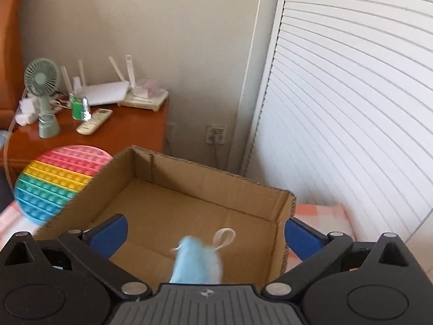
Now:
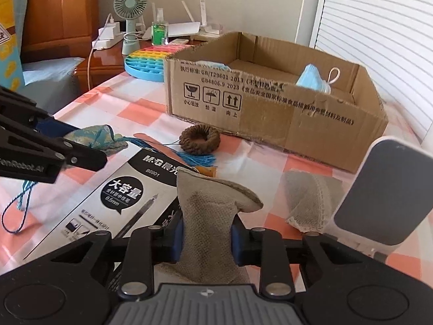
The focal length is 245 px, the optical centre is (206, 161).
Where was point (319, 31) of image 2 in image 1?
[269, 80]
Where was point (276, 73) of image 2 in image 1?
[176, 204]
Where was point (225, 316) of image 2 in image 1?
on the gripper
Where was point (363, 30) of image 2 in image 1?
[317, 95]
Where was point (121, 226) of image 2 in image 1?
out of view
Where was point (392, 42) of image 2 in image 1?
[352, 124]
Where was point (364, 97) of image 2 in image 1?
[275, 272]
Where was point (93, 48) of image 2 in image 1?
[16, 124]
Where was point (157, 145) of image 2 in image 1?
out of view
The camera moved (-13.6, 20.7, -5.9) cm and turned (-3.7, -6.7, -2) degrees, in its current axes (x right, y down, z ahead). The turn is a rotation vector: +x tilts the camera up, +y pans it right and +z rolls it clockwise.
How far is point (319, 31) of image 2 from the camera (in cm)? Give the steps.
Match in image 1: (269, 80)
Lens distortion: too large to triangulate
Depth ≈ 81.2 cm
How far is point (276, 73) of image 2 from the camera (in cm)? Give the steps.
Match in image 1: (176, 204)
Lens distortion: too large to triangulate
Depth ≈ 43.0 cm
